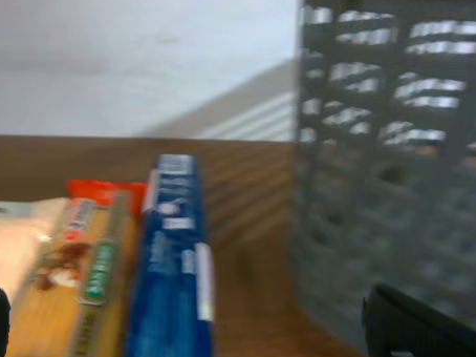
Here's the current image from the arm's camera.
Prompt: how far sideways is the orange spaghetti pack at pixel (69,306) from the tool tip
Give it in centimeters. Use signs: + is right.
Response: -10.1

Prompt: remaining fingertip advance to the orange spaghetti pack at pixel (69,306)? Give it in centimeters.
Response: 12.6

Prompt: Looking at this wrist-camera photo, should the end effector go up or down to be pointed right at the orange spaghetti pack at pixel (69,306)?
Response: down

